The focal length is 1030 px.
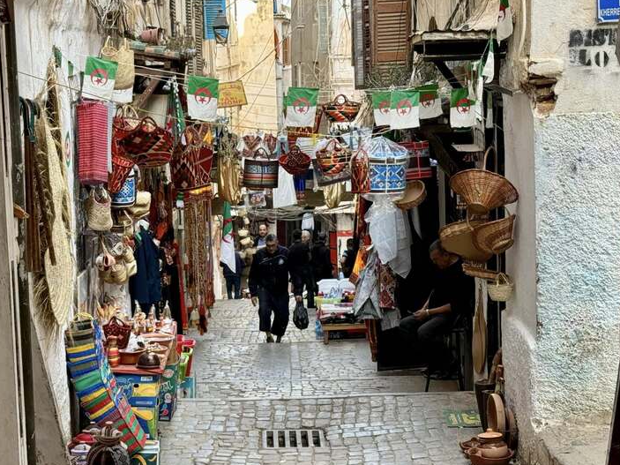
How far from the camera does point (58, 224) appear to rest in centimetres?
724

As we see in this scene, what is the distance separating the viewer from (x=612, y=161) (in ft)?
25.1

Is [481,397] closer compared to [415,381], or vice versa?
[481,397]

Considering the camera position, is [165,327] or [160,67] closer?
[165,327]

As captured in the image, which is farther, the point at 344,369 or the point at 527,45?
the point at 344,369

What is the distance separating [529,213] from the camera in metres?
8.00

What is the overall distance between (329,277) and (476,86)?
448 inches

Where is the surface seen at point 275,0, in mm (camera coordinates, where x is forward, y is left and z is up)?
(39128, 1300, 8767)

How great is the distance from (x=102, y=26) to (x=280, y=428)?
478 centimetres

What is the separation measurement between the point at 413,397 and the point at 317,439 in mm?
1259

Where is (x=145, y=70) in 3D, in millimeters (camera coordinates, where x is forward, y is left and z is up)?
(12814, 2030, 2008)

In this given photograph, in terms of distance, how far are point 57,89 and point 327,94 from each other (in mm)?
23723

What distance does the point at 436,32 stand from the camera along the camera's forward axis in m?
8.62

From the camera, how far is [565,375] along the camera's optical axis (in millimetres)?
7713

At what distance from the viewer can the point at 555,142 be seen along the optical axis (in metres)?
7.66

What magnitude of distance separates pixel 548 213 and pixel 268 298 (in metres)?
9.03

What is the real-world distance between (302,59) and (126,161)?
29285 mm

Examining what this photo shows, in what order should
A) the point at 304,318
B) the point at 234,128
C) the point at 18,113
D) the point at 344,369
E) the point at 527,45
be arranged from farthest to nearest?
the point at 234,128 → the point at 304,318 → the point at 344,369 → the point at 527,45 → the point at 18,113

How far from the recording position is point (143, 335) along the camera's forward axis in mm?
10358

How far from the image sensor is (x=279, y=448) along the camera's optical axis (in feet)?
31.5

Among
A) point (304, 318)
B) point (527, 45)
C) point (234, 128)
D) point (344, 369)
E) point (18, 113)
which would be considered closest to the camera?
point (18, 113)

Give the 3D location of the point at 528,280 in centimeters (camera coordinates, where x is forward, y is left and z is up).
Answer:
(808, -171, -37)

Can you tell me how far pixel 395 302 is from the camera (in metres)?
12.4
